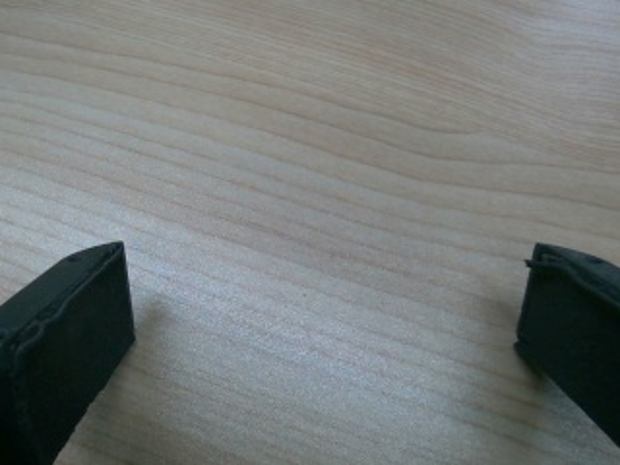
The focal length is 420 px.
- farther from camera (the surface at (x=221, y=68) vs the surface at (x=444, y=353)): the surface at (x=221, y=68)
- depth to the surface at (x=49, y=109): 12cm
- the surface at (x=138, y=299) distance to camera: 10cm
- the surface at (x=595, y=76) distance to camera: 14cm
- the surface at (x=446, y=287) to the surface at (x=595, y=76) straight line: 9cm
